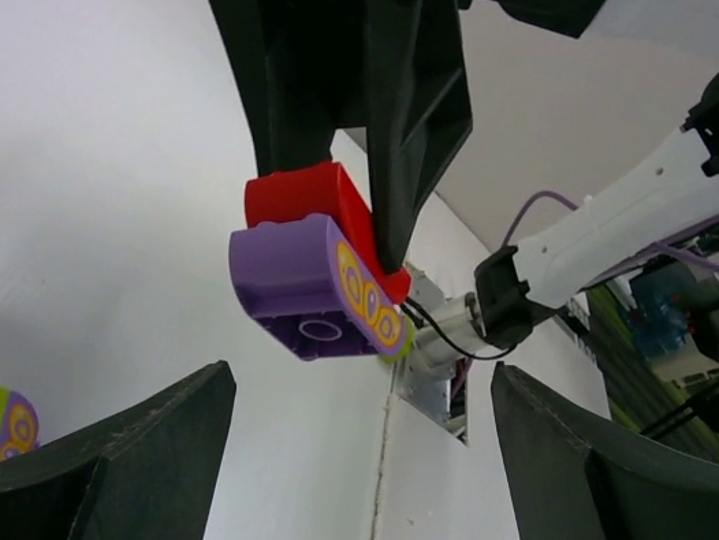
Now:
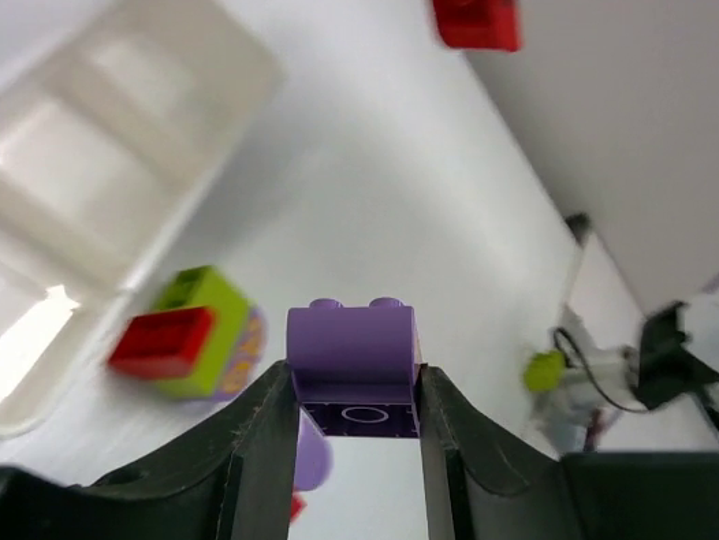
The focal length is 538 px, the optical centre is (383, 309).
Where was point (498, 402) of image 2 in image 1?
[355, 387]
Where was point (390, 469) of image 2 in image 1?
[247, 502]
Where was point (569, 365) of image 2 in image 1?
[419, 326]
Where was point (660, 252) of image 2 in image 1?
[487, 187]
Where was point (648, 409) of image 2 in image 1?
[503, 351]
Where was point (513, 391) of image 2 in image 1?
[369, 370]
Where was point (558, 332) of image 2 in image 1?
[403, 295]
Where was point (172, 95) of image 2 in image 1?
out of view
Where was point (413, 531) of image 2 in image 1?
out of view
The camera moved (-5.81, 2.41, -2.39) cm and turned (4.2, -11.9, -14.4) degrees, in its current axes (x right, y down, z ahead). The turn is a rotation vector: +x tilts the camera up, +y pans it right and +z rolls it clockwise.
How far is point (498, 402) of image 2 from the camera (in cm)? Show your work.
Match in image 1: (355, 387)
Lens distortion: small
Corrected for the turn = (355, 387) rotated by (-4.2, 11.9, 14.4) degrees = (443, 433)
Shift in x = 443 − 498 = -55 px
Pixels from centre = 443 − 383 = 60 px
Depth = (focal length × move right − pixels from centre × move ahead) / shift = (538 × (-5.81) − 60 × (-2.39)) / (-55) = (-3125.78 − (-143.4)) / (-55) = -2982.38 / (-55) = 54.2 cm
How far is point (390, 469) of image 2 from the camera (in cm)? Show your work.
Match in image 1: (247, 502)
Lens distortion: small
Corrected for the turn = (247, 502) rotated by (-4.2, 11.9, 14.4) degrees = (311, 513)
Shift in x = 311 − 390 = -79 px
Pixels from centre = 311 − 383 = -72 px
Depth = (focal length × move right − pixels from centre × move ahead) / shift = (538 × (-5.81) − (-72) × (-2.39)) / (-79) = (-3125.78 − 172.08) / (-79) = -3297.86 / (-79) = 41.7 cm
